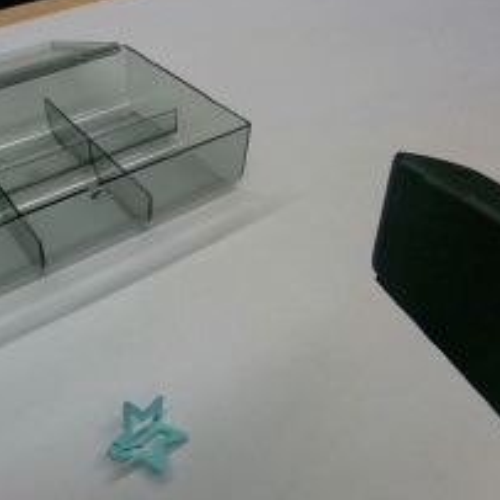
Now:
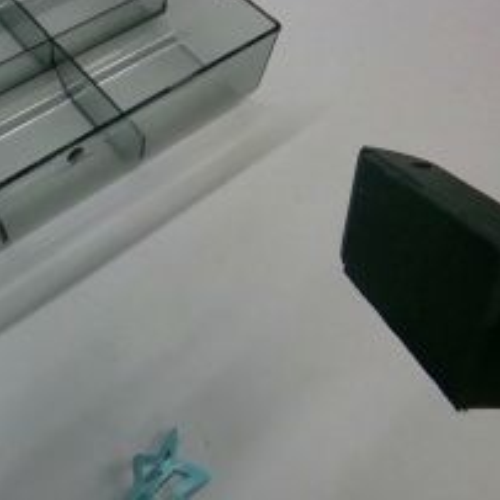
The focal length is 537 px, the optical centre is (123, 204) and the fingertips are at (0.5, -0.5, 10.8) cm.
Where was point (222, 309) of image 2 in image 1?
[210, 323]
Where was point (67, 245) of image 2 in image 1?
[91, 276]
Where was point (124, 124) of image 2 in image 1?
[128, 182]
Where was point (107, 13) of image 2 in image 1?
[130, 126]
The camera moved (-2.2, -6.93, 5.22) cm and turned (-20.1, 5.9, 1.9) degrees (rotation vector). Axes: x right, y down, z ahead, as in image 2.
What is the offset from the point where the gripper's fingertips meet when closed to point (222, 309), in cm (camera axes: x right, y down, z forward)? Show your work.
Same point in image 1: (210, 323)
Lens distortion: small
With the camera's turn undone = (210, 323) rotated by (20.1, -5.9, -1.9) degrees = (153, 130)
Parallax in y = 130 - 309 = -179 px
Pixels from centre = 130 - 204 = -74 px
Depth = (focal length * move down - pixels from centre * move ahead) / parallax = (537 * (-6.93) - (-74) * 5.22) / (-179) = (-3721.41 - (-386.28)) / (-179) = -3335.13 / (-179) = 18.6 cm
Right of the camera = (x - centre x) * depth / focal length = (222 - 123) * 18.6 / 537 = 3.4 cm
Down from the camera = (y - centre y) * depth / focal length = (309 - 204) * 18.6 / 537 = 3.6 cm
Offset = (right, down, depth) - fingertips = (3.4, 3.6, 18.6) - (0.5, -0.5, 10.8) = (2.9, 4.1, 7.8) cm
Between the fingers? no
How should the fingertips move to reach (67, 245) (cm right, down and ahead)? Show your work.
Same point in image 1: (91, 276)
Lens distortion: small
With the camera's turn undone = (91, 276) rotated by (20.1, -5.9, -1.9) degrees = (33, 87)
Parallax in y = 87 - 245 = -158 px
Pixels from centre = 87 - 204 = -117 px
Depth = (focal length * move down - pixels from centre * move ahead) / parallax = (537 * (-6.93) - (-117) * 5.22) / (-158) = (-3721.41 - (-610.74)) / (-158) = -3110.67 / (-158) = 19.7 cm
Right of the camera = (x - centre x) * depth / focal length = (67 - 123) * 19.7 / 537 = -2.1 cm
Down from the camera = (y - centre y) * depth / focal length = (245 - 204) * 19.7 / 537 = 1.5 cm
Offset = (right, down, depth) - fingertips = (-2.1, 1.5, 19.7) - (0.5, -0.5, 10.8) = (-2.6, 2.0, 8.9) cm
Between the fingers? no
